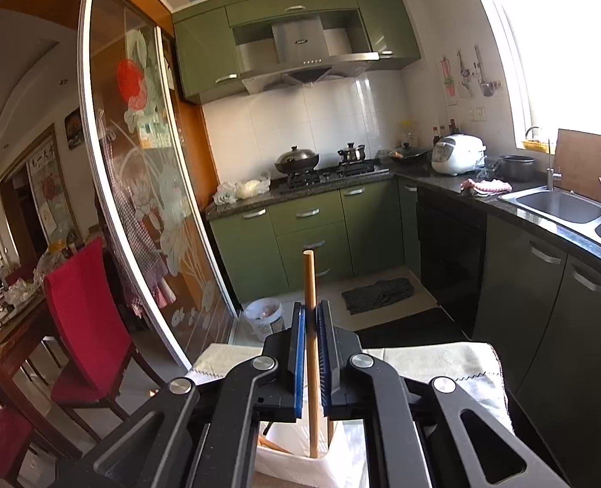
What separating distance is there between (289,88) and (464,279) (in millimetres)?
1854

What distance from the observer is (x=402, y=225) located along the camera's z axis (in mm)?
1740

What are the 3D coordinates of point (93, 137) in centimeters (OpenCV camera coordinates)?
(-68.6, -35.4, 62.2)

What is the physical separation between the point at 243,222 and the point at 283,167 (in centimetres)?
47.2

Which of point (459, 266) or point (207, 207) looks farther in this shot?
point (207, 207)

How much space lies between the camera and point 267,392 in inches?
2.60

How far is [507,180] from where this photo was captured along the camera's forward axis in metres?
0.98

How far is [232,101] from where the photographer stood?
188.5cm

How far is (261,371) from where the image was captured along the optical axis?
6.9cm

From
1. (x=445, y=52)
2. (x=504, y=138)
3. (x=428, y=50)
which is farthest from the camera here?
(x=428, y=50)

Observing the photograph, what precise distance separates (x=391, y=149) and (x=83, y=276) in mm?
2306

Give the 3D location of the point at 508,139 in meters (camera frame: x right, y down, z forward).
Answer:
(1.172, -0.598, 1.062)

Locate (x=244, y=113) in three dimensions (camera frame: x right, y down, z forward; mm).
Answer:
(-461, -1060, 1926)

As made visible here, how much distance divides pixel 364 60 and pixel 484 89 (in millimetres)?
808

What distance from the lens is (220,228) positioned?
167.7 cm

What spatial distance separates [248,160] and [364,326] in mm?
1535

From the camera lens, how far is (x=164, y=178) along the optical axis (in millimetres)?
1201

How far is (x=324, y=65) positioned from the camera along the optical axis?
1.46m

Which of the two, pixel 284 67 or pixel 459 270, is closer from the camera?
pixel 459 270

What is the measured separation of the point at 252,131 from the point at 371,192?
108.1 cm

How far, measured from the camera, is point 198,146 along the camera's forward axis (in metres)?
1.76

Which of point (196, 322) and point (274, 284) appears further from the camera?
point (274, 284)

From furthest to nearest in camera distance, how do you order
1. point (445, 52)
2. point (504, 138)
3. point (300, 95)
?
point (300, 95) → point (445, 52) → point (504, 138)
